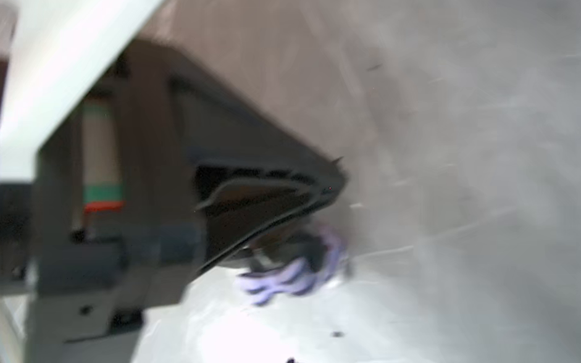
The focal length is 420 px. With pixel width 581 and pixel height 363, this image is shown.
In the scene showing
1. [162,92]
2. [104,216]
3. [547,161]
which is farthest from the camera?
[547,161]

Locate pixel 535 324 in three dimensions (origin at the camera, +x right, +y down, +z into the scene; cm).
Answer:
(9.6, 5.2, 16.9)

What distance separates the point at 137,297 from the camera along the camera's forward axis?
80mm

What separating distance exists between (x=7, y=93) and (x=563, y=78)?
20.5cm

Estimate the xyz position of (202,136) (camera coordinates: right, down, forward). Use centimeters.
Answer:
(-2.2, -1.1, 10.1)

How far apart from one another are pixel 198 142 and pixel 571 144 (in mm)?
160

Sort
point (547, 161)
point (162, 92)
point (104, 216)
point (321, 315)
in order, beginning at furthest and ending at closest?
point (321, 315) → point (547, 161) → point (162, 92) → point (104, 216)

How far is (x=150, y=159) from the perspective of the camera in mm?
86

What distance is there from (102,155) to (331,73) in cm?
16.9

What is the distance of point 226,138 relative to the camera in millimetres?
109

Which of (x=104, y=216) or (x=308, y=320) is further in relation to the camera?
(x=308, y=320)

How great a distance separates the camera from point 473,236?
0.18 m

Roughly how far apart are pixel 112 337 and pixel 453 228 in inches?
5.96

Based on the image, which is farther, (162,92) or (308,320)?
(308,320)

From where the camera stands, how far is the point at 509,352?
0.17 metres

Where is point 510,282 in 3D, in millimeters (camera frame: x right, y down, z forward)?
(91, 38, 176)

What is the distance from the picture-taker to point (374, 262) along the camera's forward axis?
0.658ft

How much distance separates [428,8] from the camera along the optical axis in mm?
215

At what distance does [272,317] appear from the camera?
216 millimetres

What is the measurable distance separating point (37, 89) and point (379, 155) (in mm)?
164

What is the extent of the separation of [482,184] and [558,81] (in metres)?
0.05

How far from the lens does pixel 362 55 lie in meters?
0.23

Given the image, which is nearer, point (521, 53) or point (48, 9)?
point (48, 9)
